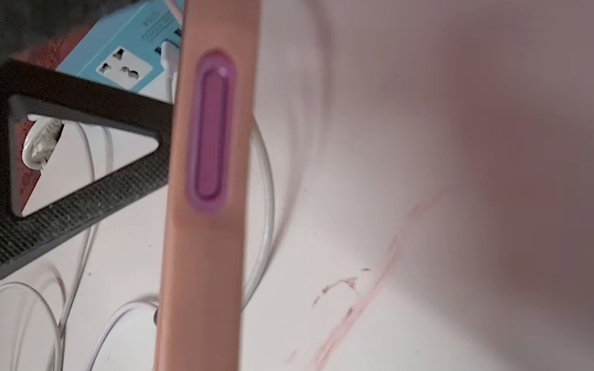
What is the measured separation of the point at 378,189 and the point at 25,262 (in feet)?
0.468

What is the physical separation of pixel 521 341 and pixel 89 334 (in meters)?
0.259

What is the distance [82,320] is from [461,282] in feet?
0.849

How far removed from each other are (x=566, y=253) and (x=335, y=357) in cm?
8.0

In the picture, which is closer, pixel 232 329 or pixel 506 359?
pixel 232 329

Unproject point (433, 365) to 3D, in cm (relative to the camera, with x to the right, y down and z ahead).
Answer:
(4.4, 5.8, 17.4)

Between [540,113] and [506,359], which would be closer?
[506,359]

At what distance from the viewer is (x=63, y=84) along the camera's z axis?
141 millimetres

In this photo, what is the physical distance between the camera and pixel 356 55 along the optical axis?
0.256 metres

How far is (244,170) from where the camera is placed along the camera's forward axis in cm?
7.1

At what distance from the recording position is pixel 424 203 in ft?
0.661

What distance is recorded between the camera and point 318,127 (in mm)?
249

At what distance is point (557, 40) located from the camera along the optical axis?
20.2cm

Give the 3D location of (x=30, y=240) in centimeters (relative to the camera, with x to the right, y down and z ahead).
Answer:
(-8.1, 1.4, 12.9)

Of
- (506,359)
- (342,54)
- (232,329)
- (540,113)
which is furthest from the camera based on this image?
(342,54)

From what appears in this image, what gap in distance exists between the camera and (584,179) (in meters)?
0.176

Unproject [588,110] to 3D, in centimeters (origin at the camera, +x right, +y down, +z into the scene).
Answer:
(8.6, -1.9, 18.5)

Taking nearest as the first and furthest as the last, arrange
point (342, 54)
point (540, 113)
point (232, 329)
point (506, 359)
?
point (232, 329) < point (506, 359) < point (540, 113) < point (342, 54)

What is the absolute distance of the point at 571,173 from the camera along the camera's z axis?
17.9 centimetres

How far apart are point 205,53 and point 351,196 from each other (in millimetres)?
155

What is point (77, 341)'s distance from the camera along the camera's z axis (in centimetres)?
31.1

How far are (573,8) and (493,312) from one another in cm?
10.2
